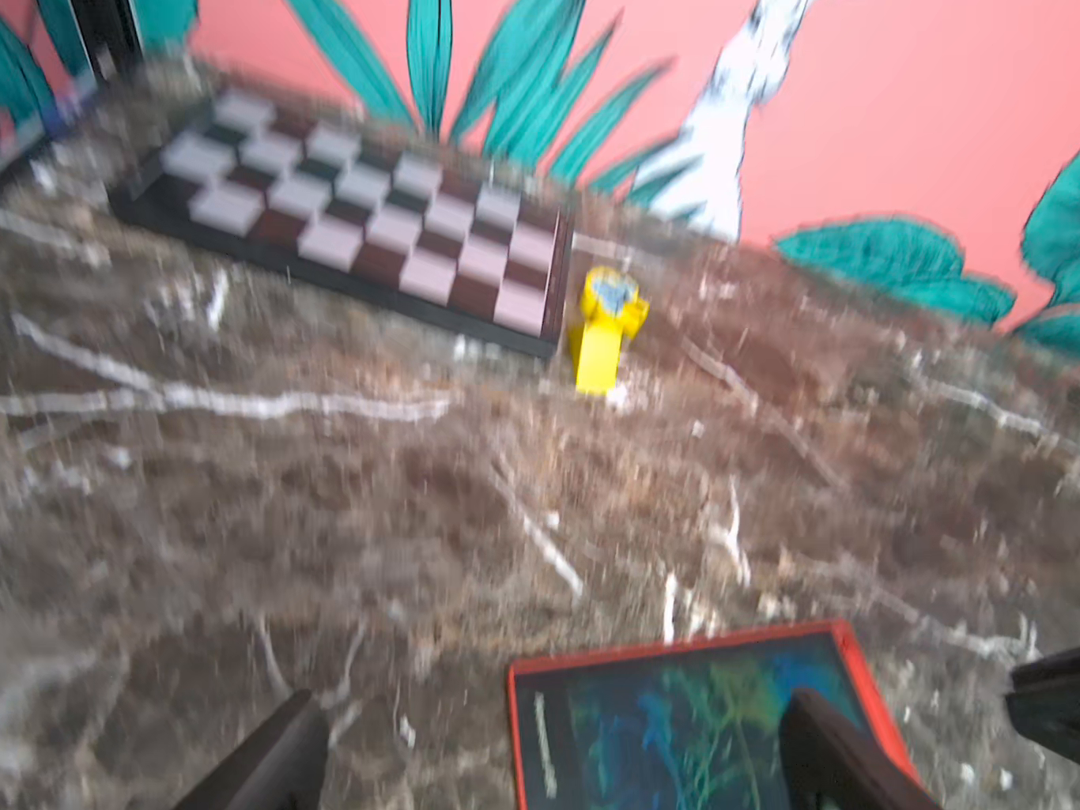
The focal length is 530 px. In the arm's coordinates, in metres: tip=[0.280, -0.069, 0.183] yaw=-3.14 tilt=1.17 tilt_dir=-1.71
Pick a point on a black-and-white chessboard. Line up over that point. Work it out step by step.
Black-and-white chessboard: pixel (270, 186)
Going straight down, the gripper lands at: (418, 806)
Error right in the picture ≈ -0.147 m
Error up in the picture ≈ 0.301 m
Picture right, in the arm's axes = (cos(yaw), sin(yaw)) = (cos(-3.14), sin(-3.14)) = (-1.000, -0.002)
Picture up, in the arm's axes = (-sin(yaw), cos(yaw)) = (0.002, -1.000)
Move = error right × picture right + error up × picture up = -0.147 × (-1.000, -0.002) + 0.301 × (0.002, -1.000) = (0.148, -0.301) m
Goal = tip + move = (0.280, -0.069) + (0.148, -0.301) = (0.428, -0.370) m
Length of the move = √(0.148² + (-0.301)²) = 0.335 m
Lined up before moving (within 0.02 m)? 0.335 ≥ 0.02, so no
